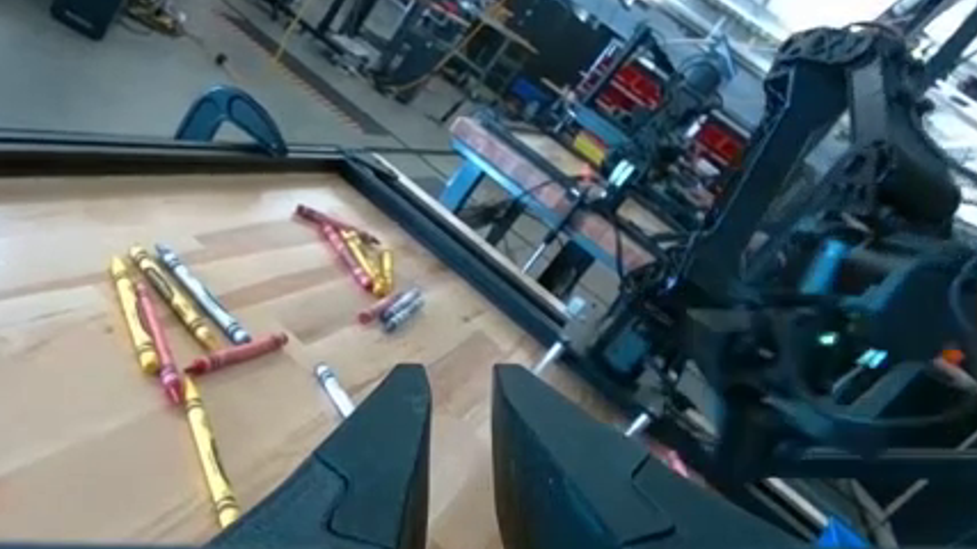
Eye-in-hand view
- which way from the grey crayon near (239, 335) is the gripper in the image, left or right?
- Right.
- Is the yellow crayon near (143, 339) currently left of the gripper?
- Yes.
